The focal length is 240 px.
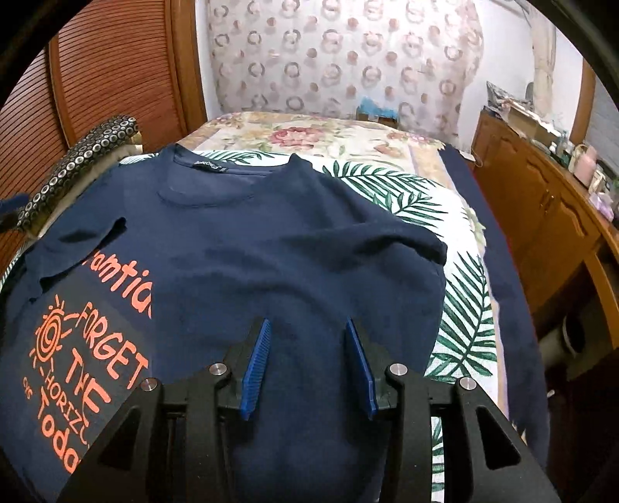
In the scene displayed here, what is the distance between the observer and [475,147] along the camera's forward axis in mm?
1421

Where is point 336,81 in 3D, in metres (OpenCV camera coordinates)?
(0.199, -1.365, 1.418)

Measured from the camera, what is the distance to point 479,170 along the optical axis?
1386 millimetres

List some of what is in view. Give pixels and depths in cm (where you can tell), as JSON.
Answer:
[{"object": "leaf-print sheet", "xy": [449, 271], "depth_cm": 16.1}, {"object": "sleeve", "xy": [74, 248]}]

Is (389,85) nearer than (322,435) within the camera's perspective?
No

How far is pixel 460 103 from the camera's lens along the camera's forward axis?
1232mm

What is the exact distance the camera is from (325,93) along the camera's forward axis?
1500 mm

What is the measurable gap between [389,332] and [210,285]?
101mm

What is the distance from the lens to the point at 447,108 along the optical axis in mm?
1300

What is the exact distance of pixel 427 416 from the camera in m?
0.051

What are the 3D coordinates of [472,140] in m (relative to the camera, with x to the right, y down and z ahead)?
(1.339, -1.004, 1.431)

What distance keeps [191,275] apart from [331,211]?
0.101 metres

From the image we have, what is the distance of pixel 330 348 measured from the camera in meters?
0.110

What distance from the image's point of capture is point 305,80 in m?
1.452

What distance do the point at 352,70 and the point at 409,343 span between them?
6.305ft

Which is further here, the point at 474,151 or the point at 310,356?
the point at 474,151

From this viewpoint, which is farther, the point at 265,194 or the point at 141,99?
the point at 141,99

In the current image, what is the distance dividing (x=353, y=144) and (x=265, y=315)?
94.4cm
